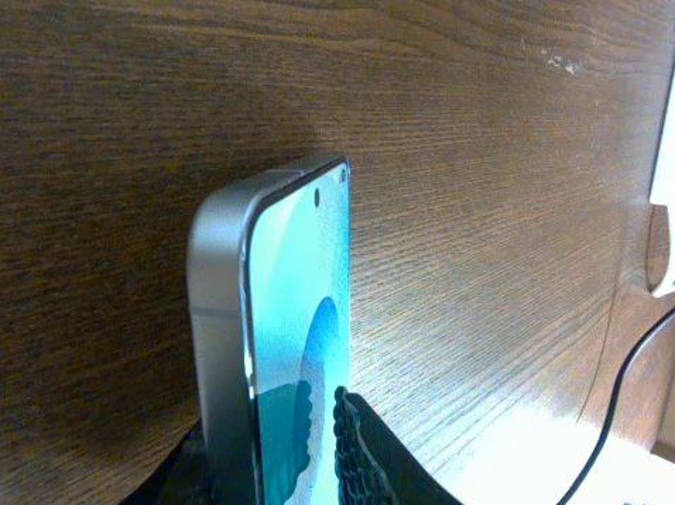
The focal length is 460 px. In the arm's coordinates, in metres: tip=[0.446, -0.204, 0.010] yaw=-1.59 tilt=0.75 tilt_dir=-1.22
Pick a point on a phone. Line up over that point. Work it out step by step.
Phone: at (270, 233)
Spot straight below the gripper: (290, 416)
Gap right in the picture: about -0.015 m
Gap up in the picture: about 0.042 m
Picture right, in the arm's axes = (cos(yaw), sin(yaw)) = (cos(-1.59), sin(-1.59)) = (-0.019, -1.000)
Picture up, in the arm's axes = (-sin(yaw), cos(yaw)) = (1.000, -0.019)
Move = gap right * picture right + gap up * picture up = -0.015 * (-0.019, -1.000) + 0.042 * (1.000, -0.019) = (0.042, 0.014) m
Goal = tip + move = (0.446, -0.204) + (0.042, 0.014) = (0.488, -0.190) m
Distance to move = sqrt(0.042^2 + 0.014^2) = 0.044 m
Lined up to begin with (within 0.02 m)? 0.044 >= 0.02, so no
